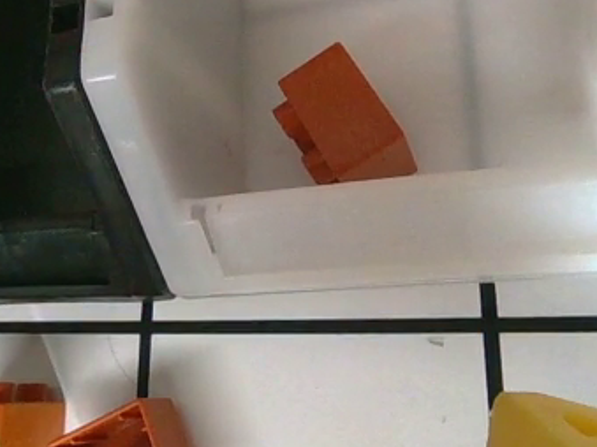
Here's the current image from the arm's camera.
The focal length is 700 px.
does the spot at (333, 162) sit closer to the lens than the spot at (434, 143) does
yes
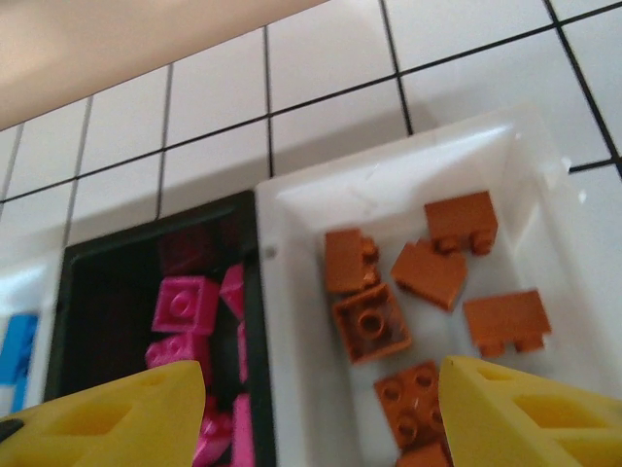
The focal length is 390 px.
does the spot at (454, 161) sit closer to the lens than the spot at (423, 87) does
yes
